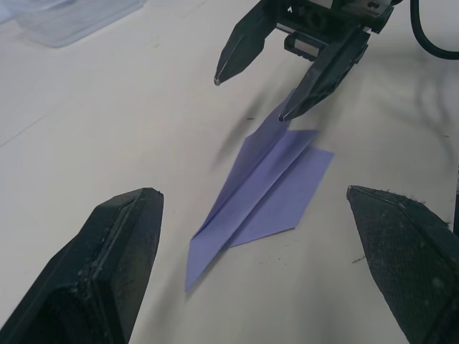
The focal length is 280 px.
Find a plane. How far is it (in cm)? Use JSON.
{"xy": [266, 186], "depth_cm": 20.0}
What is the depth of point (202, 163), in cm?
22.6
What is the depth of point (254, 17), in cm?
18.1
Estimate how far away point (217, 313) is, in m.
0.15
